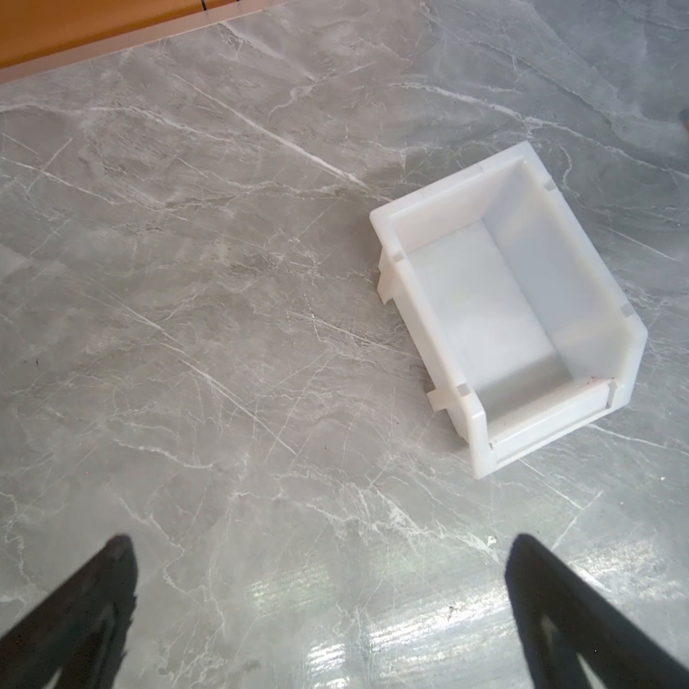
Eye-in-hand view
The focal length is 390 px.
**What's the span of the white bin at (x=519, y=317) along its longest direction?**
18.5 cm.

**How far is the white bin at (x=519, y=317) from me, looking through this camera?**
31.9 cm.

